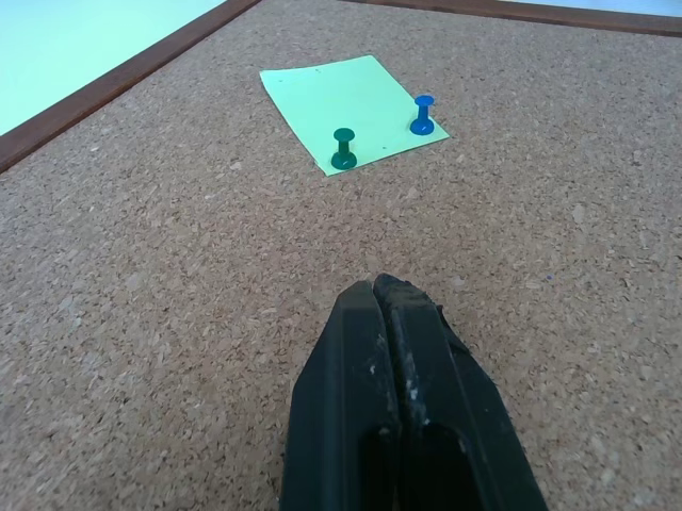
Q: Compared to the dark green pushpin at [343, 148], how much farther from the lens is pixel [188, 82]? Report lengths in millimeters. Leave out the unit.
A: 48
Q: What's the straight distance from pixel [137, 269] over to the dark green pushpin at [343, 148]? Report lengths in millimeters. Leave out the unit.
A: 75
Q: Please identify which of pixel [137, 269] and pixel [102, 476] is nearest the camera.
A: pixel [102, 476]
